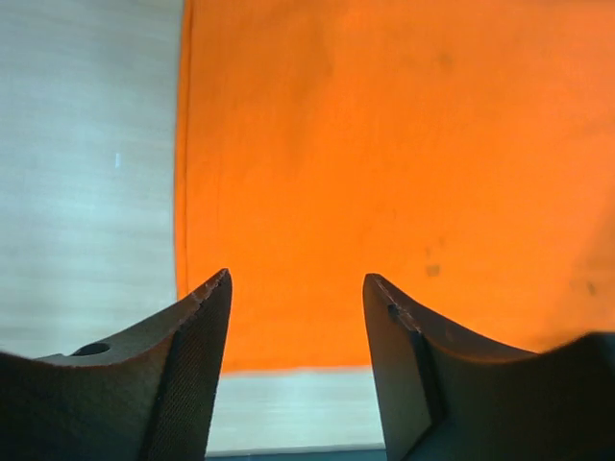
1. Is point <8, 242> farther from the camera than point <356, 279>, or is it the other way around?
Point <356, 279>
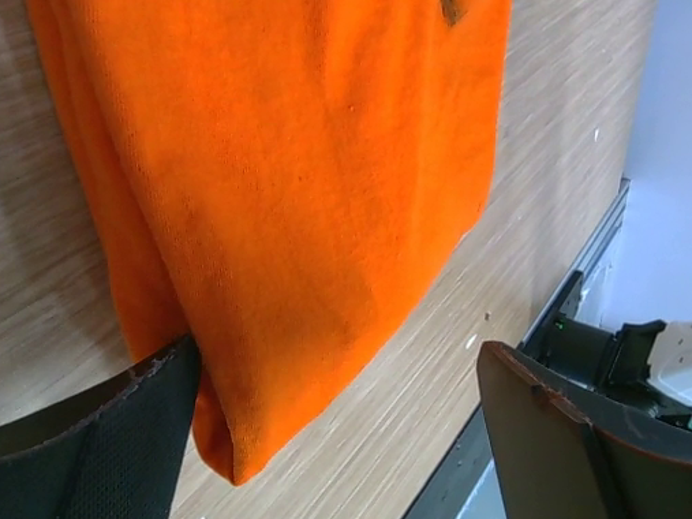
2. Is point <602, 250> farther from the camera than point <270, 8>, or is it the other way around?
Point <602, 250>
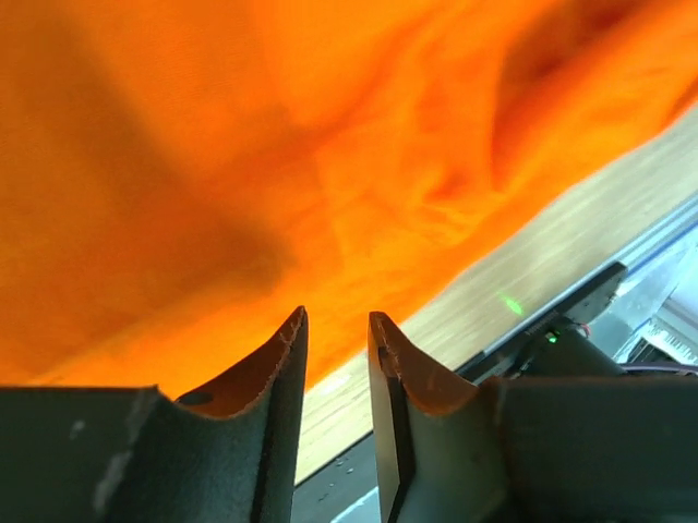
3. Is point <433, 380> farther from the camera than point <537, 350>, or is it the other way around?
Point <537, 350>
